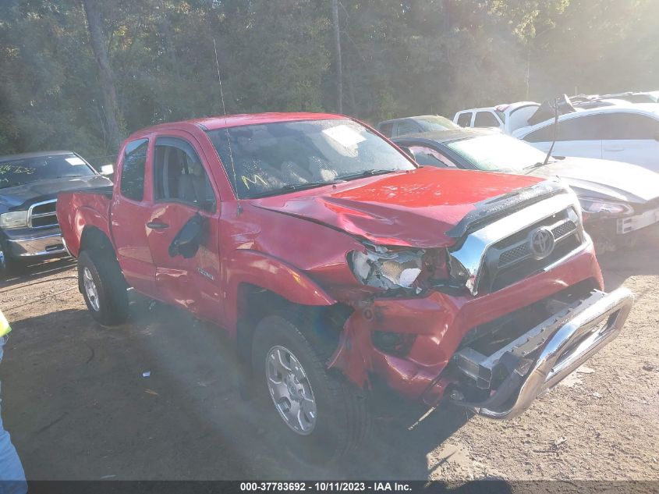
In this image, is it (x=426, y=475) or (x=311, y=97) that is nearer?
(x=426, y=475)

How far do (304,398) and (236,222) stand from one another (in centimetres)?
117

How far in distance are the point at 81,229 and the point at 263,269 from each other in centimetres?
347

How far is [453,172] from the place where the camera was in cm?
422

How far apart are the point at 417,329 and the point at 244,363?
1452mm

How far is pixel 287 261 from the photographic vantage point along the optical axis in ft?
10.3

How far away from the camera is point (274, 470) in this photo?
332 centimetres

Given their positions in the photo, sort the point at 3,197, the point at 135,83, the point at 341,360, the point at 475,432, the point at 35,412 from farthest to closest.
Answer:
1. the point at 135,83
2. the point at 3,197
3. the point at 35,412
4. the point at 475,432
5. the point at 341,360

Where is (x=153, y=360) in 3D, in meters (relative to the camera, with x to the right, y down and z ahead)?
(-1.58, 1.02, 5.01)

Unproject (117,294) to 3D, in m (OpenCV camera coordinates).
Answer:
(-2.15, 0.48, 5.65)

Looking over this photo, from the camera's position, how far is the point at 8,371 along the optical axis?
5113mm

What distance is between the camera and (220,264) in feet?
12.2

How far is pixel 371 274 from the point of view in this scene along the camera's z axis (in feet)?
9.71

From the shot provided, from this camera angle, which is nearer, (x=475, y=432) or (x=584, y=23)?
(x=475, y=432)

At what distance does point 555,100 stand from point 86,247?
499 centimetres

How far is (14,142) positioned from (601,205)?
74.1 feet

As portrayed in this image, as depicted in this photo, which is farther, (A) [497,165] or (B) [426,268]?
(A) [497,165]

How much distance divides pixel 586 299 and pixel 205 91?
91.3ft

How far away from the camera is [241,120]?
439cm

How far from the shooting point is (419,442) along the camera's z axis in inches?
136

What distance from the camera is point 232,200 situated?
3.67 meters

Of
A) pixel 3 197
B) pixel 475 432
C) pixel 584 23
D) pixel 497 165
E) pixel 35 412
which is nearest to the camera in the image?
pixel 475 432

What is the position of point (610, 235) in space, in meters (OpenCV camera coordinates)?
(3.06, -0.13, 6.08)
